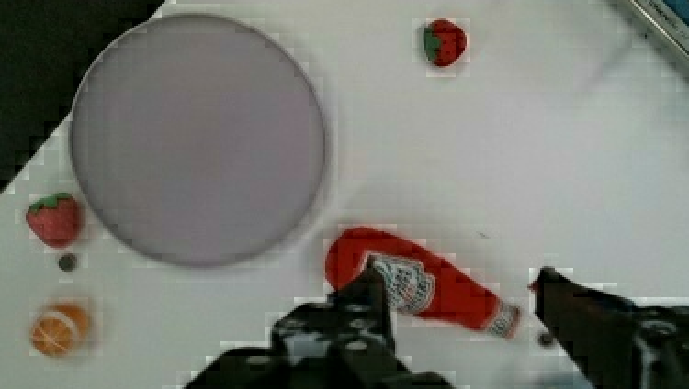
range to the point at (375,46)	22.4 inches
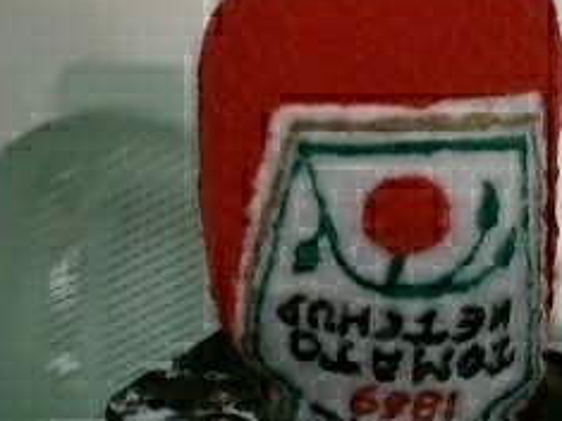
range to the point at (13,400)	14.7 inches
